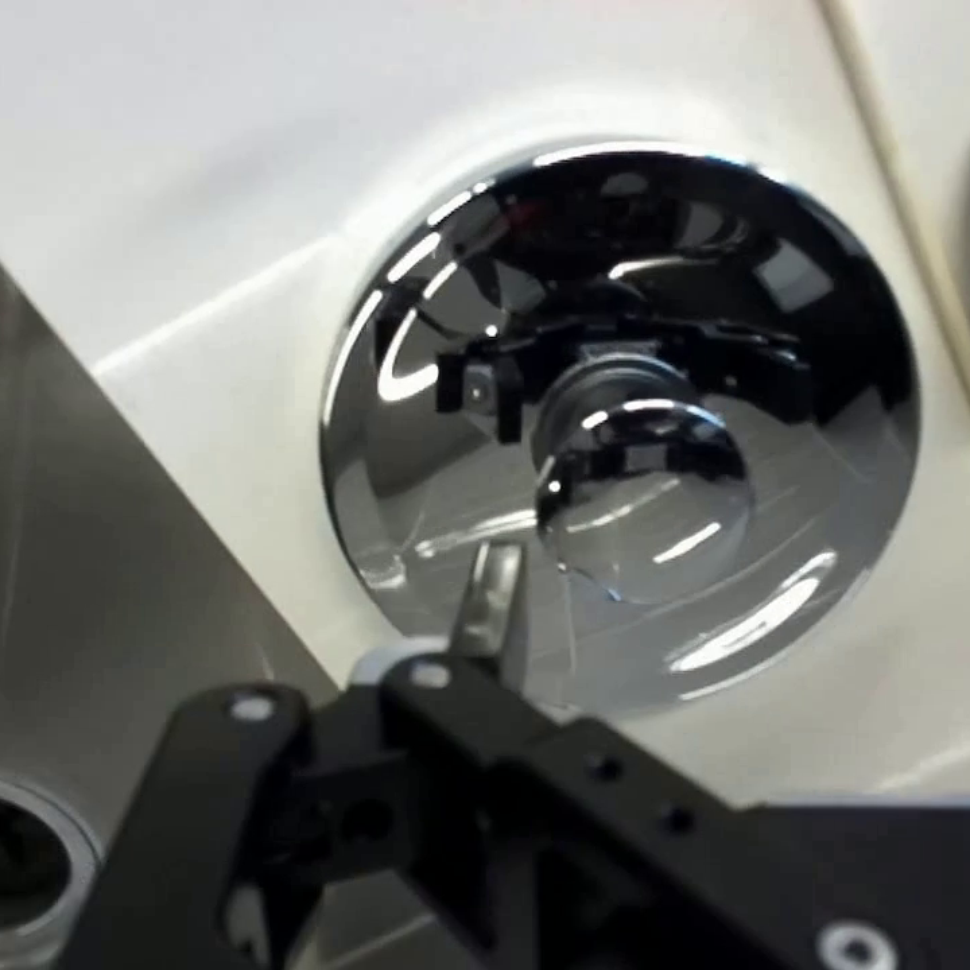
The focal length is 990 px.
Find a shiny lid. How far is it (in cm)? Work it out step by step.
Pixel: (826, 499)
Edges: (362, 296), (882, 549)
Span in pixels = sqrt((882 - 362)^2 + (549 - 296)^2) = 578 px
Actual span ≈ 13.1 cm
Distance from the camera = focal length * actual span / span in pixels = 990 * 13.1 / 578 = 22.4 cm
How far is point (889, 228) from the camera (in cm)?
20.9
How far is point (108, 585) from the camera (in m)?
0.42
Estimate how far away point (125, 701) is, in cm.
44.5
